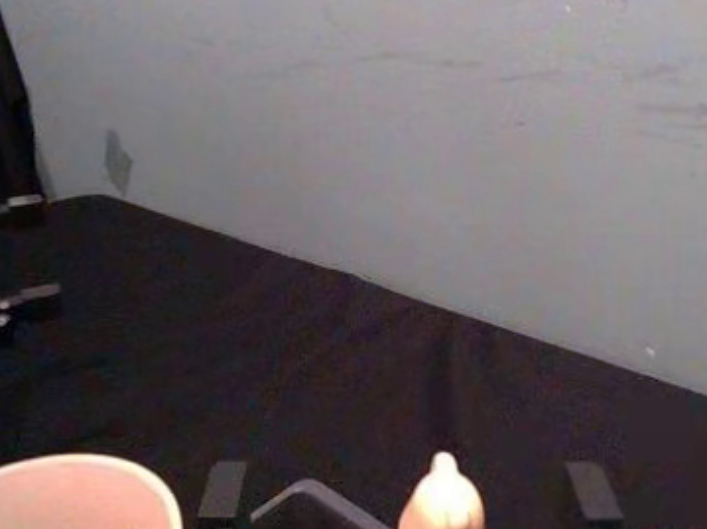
Comparing the point at column 286, row 425 with the point at column 296, row 179, the object at greater depth is the point at column 296, row 179.
The point at column 154, row 398 sits 50 cm from the camera.
Taking depth into account, the point at column 154, row 398 and the point at column 296, row 179 are 22 cm apart.
The point at column 599, row 185 lies at a distance from the point at column 241, row 48 of about 33 cm.
From where the picture was taken, the point at column 599, row 185 is about 44 cm away.
